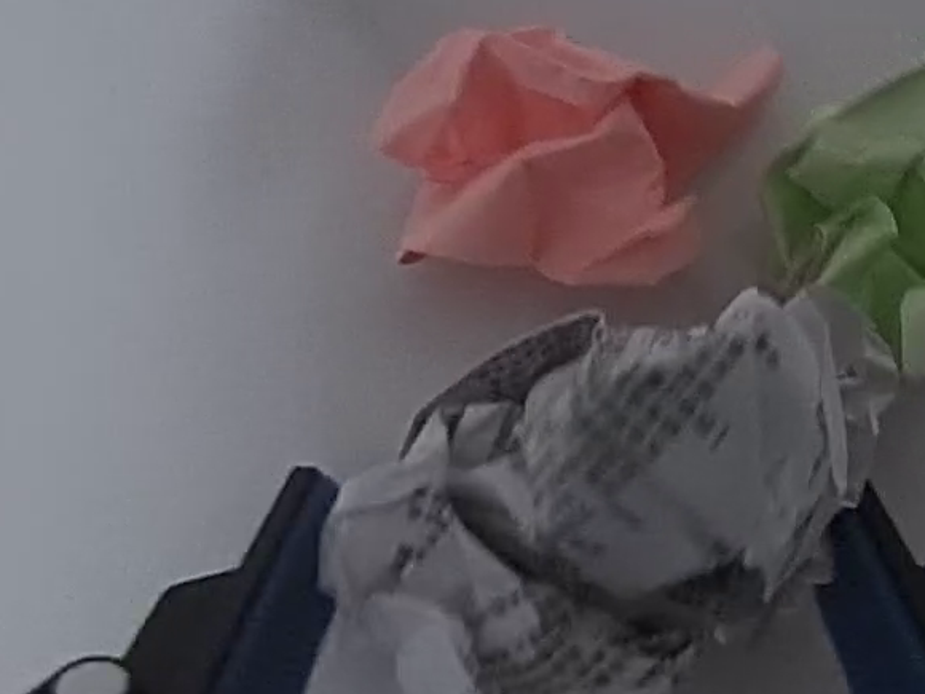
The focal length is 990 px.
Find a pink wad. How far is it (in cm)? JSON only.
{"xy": [546, 166], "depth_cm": 11.7}
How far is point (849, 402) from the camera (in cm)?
10.3
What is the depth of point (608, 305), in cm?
13.4
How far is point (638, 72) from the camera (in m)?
0.120
